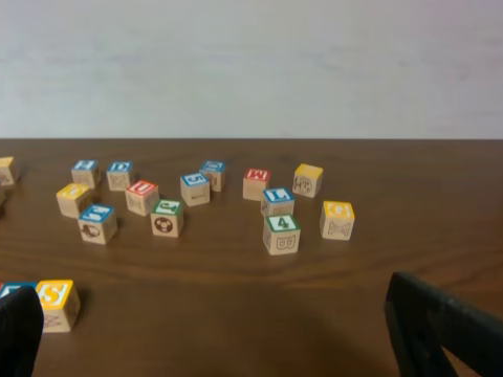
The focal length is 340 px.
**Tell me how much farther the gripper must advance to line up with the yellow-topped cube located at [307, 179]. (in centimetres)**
33.2

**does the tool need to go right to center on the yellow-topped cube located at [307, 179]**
yes

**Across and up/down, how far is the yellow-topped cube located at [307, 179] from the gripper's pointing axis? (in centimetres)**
13.0 right; 10.2 down

